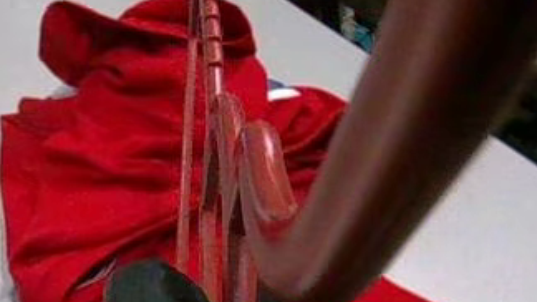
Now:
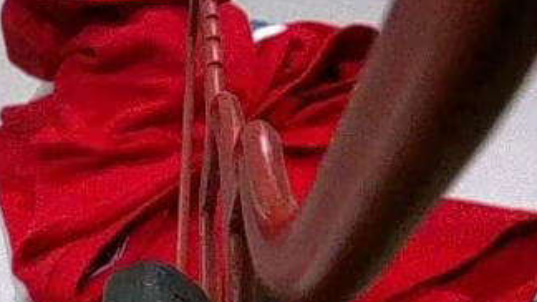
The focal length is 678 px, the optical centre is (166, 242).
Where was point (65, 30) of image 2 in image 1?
[98, 45]
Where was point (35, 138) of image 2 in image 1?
[49, 139]
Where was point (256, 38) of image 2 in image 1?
[270, 97]
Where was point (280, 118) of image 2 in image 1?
hidden
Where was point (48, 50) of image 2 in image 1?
[79, 59]
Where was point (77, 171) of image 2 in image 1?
[81, 182]
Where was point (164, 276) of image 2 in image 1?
on the gripper
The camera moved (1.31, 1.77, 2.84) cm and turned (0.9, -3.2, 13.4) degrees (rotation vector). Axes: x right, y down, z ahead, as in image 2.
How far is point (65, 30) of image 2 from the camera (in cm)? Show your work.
Same point in image 1: (98, 45)
Lens distortion: small
Corrected for the turn = (98, 45) rotated by (-0.9, 3.2, -13.4) degrees = (94, 74)
Disparity in y = 74 − 30 = 44 px
Pixels from centre = 74 − 242 = -168 px
Depth = (focal length × move down − pixels from centre × move ahead) ÷ disparity = (678 × 1.77 − (-168) × 2.84) ÷ 44 = (1200.06 − (-477.12)) ÷ 44 = 1677.18 ÷ 44 = 38.1 cm
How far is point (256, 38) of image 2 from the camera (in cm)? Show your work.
Same point in image 1: (270, 97)
Lens distortion: small
Corrected for the turn = (270, 97) rotated by (-0.9, 3.2, -13.4) degrees = (273, 82)
Disparity in y = 82 − 38 = 44 px
Pixels from centre = 82 − 242 = -160 px
Depth = (focal length × move down − pixels from centre × move ahead) ÷ disparity = (678 × 1.77 − (-160) × 2.84) ÷ 44 = (1200.06 − (-454.4)) ÷ 44 = 1654.46 ÷ 44 = 37.6 cm
